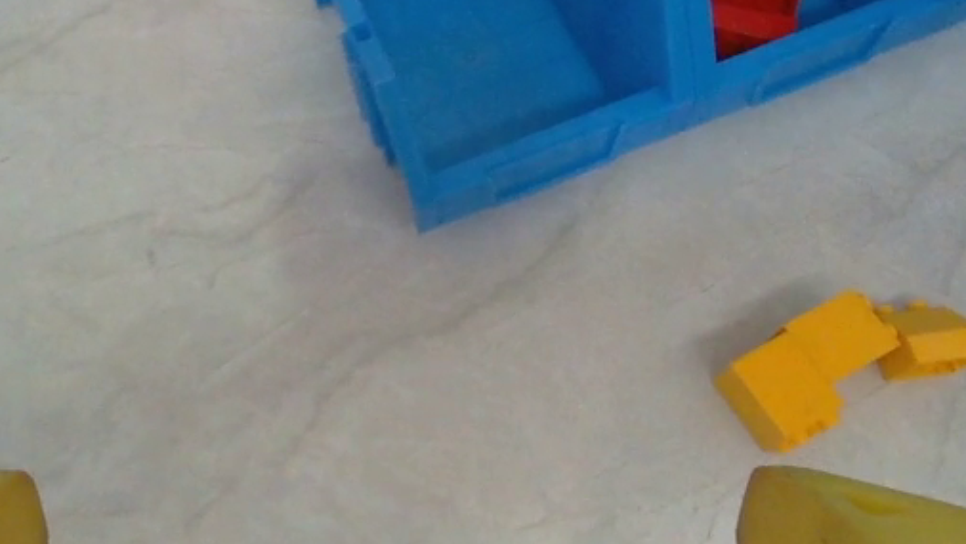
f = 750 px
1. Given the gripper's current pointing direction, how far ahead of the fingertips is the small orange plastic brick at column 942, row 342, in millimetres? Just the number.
204
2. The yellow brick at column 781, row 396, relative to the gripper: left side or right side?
right
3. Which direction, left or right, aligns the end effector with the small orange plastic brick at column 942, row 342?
right
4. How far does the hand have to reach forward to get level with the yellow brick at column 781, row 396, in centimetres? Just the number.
19.3
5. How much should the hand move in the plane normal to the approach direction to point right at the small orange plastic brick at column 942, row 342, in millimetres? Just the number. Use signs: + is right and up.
[248, -118]
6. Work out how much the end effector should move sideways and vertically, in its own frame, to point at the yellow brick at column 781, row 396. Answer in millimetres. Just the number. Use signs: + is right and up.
[176, -139]
